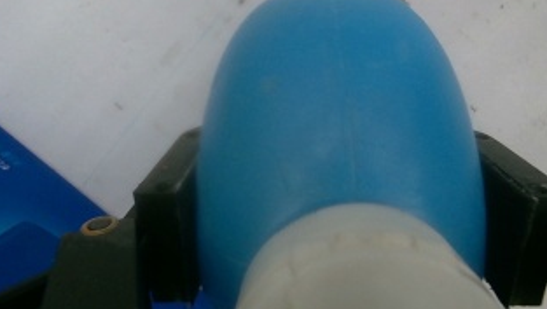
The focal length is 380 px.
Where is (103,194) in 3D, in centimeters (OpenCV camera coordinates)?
(-10.4, 2.5, 24.1)

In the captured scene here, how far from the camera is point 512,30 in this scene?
0.203 m

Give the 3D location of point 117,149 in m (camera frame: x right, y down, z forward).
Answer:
(-0.093, -0.003, 0.233)

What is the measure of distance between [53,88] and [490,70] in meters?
0.254

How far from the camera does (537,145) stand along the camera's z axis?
0.714ft

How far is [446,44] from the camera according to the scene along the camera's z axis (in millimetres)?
207

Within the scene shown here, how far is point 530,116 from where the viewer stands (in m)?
0.214

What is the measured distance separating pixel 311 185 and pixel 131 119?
18.5 centimetres

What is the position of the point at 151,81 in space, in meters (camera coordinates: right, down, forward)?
(-0.070, -0.043, 0.222)

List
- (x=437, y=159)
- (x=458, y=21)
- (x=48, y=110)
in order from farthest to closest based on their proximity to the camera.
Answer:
1. (x=48, y=110)
2. (x=458, y=21)
3. (x=437, y=159)

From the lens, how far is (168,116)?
0.743ft

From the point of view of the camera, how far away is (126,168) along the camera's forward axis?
23.6 cm

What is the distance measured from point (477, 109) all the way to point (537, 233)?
0.164 metres

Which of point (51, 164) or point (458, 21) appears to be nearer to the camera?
point (458, 21)

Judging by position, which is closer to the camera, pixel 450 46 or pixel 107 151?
pixel 450 46

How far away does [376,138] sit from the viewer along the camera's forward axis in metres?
0.070

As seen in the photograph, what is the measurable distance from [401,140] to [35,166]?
22.8cm

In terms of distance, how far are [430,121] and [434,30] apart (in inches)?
6.17

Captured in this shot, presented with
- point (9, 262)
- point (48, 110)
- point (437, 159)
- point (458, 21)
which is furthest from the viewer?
point (48, 110)

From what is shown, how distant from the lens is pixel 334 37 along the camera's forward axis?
79 millimetres

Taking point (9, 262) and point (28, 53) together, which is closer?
point (9, 262)

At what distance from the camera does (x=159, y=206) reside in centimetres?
7.5

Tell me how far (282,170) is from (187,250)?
27 millimetres
